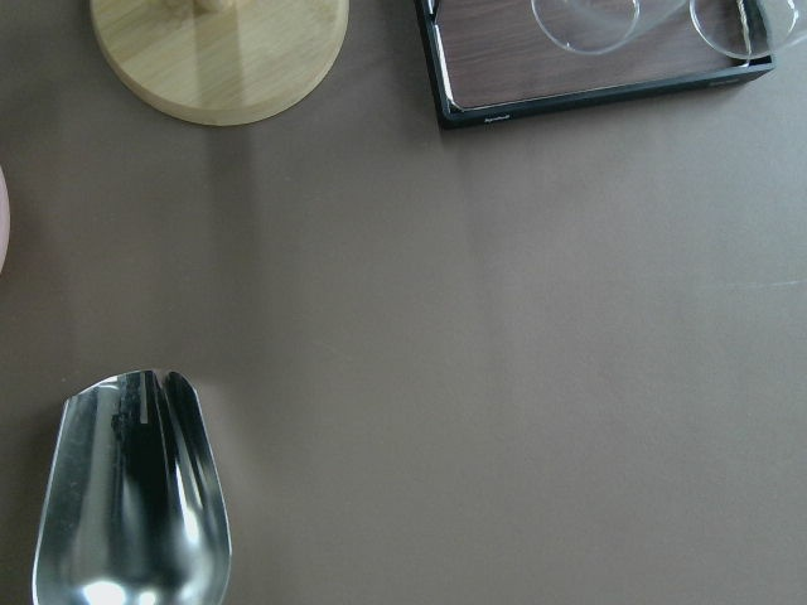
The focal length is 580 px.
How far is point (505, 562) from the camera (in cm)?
33.9
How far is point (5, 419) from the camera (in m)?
0.325
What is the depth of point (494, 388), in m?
0.346
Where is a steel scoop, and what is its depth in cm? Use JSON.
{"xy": [133, 528], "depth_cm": 29.9}
